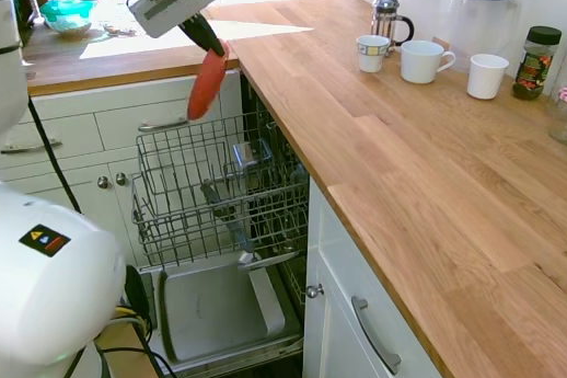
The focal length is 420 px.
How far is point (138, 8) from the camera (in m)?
0.832
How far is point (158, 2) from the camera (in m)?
0.812
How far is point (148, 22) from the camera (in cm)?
85.2
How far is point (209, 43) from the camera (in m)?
0.856
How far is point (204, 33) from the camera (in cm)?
84.1
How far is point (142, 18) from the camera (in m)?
0.847
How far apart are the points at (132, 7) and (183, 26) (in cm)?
11.2
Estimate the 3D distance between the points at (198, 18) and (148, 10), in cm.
10.1
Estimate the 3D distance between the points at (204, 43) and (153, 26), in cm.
10.6
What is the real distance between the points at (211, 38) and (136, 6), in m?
0.157
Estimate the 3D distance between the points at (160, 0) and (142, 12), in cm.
5.5
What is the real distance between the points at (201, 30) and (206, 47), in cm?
4.1
